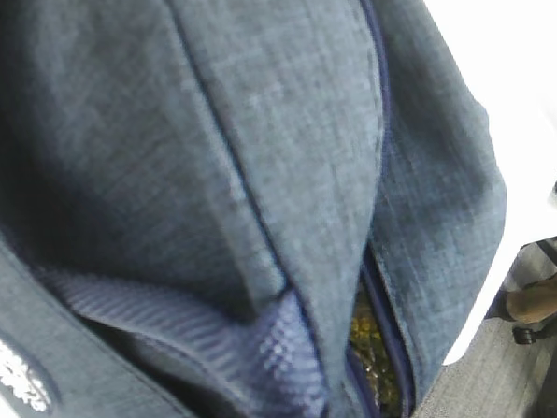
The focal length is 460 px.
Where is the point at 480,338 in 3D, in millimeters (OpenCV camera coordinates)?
(526, 337, 1208)

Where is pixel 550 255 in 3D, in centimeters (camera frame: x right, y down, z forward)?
(82.4, 14.1, 139.7)

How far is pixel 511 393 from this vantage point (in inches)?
47.84

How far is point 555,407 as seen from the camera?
0.343 meters

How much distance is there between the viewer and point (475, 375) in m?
1.158

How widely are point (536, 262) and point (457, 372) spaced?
1.525 ft

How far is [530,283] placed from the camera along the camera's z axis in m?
1.199

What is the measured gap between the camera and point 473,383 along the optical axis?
3.770 feet

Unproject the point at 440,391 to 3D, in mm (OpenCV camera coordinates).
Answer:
(376, 423, 1083)

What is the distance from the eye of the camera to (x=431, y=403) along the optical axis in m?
1.058

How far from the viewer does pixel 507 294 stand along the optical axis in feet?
4.060

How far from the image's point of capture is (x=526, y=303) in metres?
1.155

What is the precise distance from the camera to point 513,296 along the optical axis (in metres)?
1.203
